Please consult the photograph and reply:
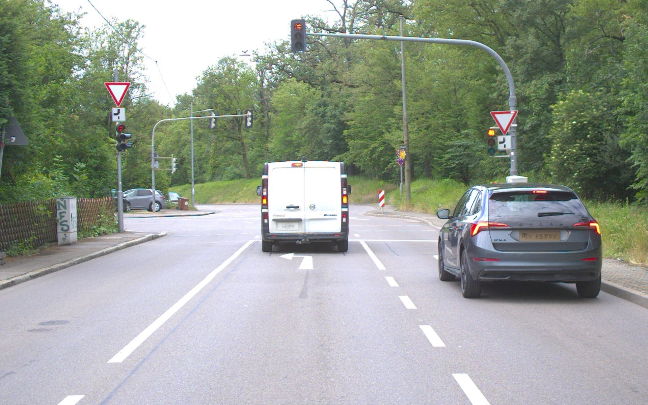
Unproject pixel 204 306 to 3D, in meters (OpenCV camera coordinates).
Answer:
(-1.45, 1.33, 14.32)

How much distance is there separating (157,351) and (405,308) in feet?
14.6

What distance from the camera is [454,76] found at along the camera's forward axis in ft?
199

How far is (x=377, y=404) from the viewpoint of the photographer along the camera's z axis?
8.09 m

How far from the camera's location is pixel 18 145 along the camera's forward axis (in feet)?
68.2

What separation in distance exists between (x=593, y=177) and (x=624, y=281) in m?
22.0

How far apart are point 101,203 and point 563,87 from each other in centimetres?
1825

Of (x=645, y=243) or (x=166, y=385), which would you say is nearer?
(x=166, y=385)

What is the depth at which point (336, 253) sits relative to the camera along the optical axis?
25408mm

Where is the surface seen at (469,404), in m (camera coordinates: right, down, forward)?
(1.04, 1.44, 8.13)

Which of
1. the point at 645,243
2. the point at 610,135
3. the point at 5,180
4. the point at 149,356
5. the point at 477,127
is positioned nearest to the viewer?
the point at 149,356

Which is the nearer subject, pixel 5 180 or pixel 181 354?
pixel 181 354

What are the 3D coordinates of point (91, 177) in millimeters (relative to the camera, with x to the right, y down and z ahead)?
(-6964, -647, 34947)

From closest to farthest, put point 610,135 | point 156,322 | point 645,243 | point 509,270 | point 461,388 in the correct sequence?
point 461,388 → point 156,322 → point 509,270 → point 645,243 → point 610,135

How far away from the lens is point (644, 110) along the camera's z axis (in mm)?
32894

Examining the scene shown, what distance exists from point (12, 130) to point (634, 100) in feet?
74.9

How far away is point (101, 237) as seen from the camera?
31.2m

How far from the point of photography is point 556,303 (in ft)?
48.7

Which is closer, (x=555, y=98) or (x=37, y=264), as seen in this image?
(x=37, y=264)

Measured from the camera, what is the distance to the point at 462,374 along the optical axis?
9.33 meters

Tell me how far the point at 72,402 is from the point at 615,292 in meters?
8.02

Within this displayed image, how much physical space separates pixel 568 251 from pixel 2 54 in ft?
37.3

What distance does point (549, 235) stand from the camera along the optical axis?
44.8 ft
